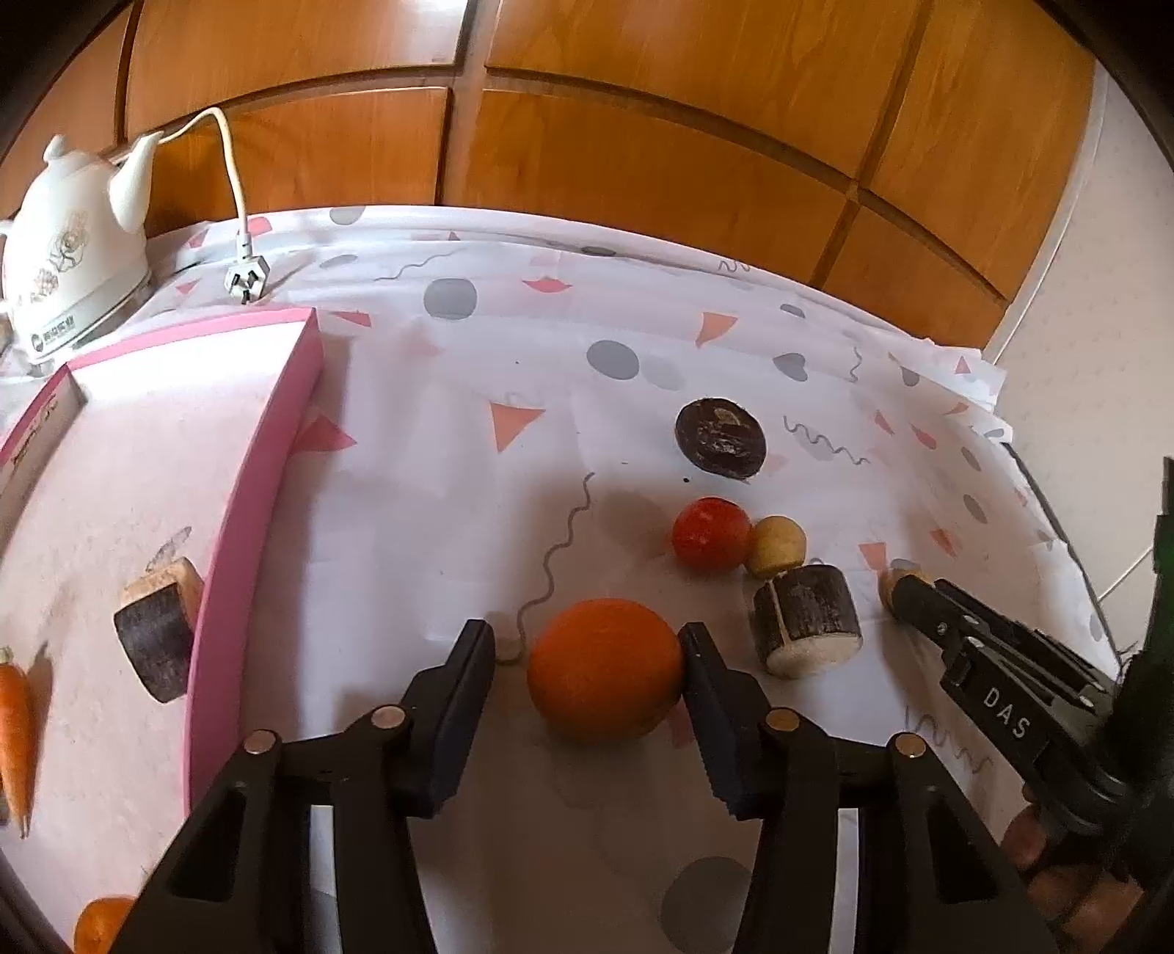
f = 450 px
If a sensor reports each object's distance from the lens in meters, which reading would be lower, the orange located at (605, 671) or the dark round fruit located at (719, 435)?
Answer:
the orange
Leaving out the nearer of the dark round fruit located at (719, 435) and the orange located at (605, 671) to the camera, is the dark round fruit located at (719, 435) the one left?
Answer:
yes
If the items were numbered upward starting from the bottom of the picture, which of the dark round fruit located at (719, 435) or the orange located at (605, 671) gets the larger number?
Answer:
the dark round fruit
